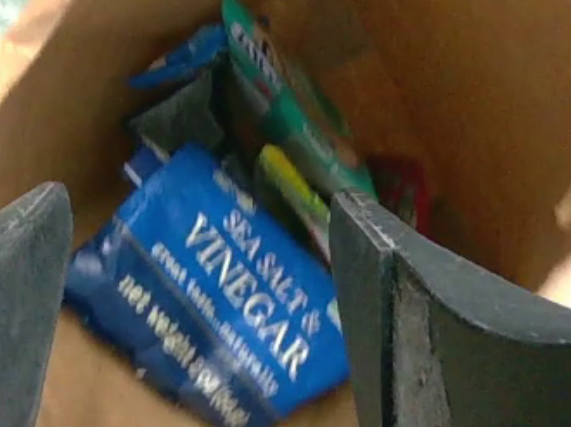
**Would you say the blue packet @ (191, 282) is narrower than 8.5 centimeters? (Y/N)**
N

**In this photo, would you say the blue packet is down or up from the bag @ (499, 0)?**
down

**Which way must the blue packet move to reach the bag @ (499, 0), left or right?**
right

